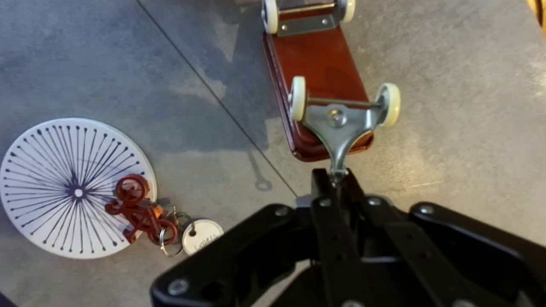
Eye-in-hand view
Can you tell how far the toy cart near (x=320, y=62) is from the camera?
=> 17.2 centimeters
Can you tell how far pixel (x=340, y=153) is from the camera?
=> 15.8 centimeters
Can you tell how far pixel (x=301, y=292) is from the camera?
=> 8.5 centimeters
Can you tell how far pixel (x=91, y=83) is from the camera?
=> 21.5 centimeters
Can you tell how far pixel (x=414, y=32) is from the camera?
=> 22.6 centimeters
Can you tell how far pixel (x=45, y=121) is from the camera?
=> 21.7 centimeters
